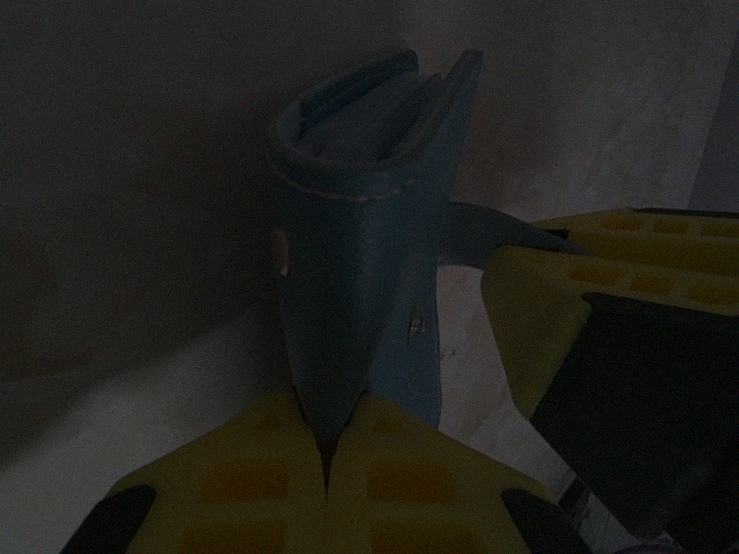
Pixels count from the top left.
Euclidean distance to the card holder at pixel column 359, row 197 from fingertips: 4.8 cm
